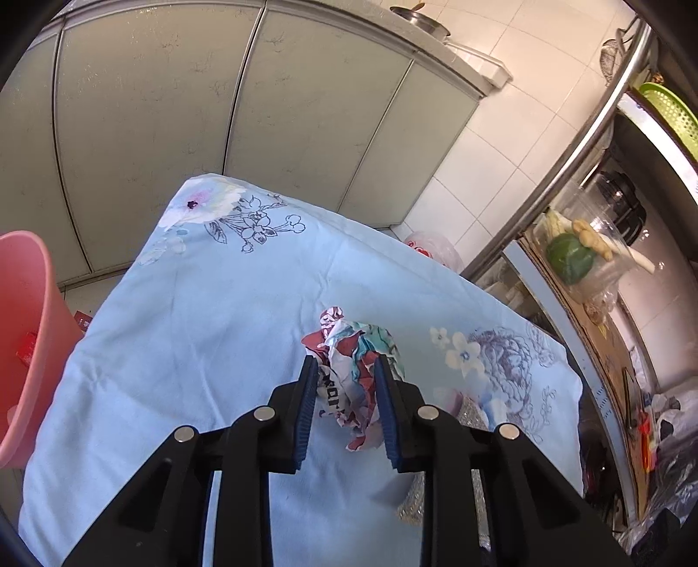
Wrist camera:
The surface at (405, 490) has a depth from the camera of 5.6 inches.
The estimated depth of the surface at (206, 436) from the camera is 2.7 inches.
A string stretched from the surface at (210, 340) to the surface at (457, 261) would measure 35.7 inches.
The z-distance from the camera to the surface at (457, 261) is 35.8 inches.
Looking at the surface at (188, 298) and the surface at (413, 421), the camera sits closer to the surface at (413, 421).
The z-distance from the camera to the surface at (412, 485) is 5.8 inches.
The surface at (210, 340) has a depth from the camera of 6.1 inches.
